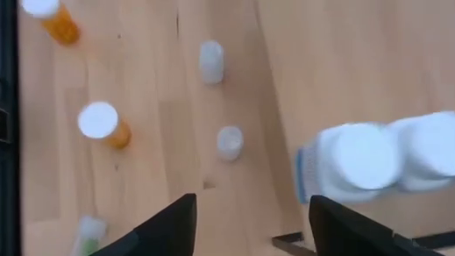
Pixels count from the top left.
Input: Which is nearer the left edge of the frame, the white bottle at pixel 437,136 or the cap at pixel 98,117?
Output: the cap
Input: Which vertical rule-of-thirds line is the cap at pixel 98,117 farther from: left or right?
Output: right
Input: Mirror this picture across its vertical midline: is the white bottle at pixel 437,136 now left or right of centre?
Output: left
